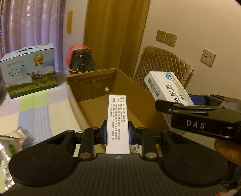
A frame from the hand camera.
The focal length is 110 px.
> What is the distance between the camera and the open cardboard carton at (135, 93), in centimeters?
about 39.9 cm
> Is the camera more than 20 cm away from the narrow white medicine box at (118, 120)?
no
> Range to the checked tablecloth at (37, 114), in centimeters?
about 34.7 cm
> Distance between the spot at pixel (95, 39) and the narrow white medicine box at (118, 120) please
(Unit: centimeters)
about 65.4 cm
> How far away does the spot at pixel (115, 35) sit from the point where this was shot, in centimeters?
about 69.7 cm
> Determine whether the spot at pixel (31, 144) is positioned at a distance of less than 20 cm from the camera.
no
